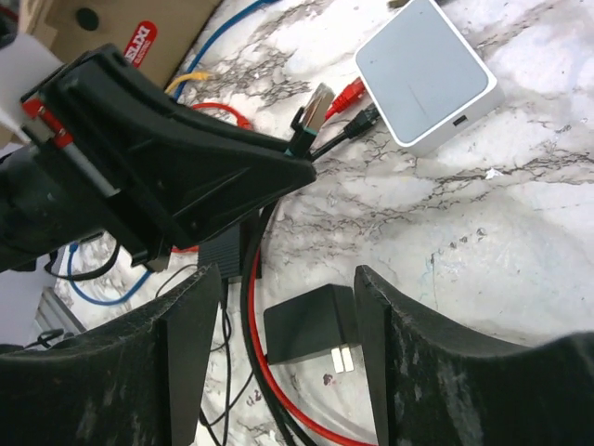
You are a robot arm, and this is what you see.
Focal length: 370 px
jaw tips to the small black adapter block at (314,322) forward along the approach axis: 1.3 inches.
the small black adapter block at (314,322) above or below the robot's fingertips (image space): Below.
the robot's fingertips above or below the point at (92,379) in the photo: Above.
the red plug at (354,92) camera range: 11.6 inches.
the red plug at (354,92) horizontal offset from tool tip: Right: 2.0 inches.
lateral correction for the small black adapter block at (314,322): Right.
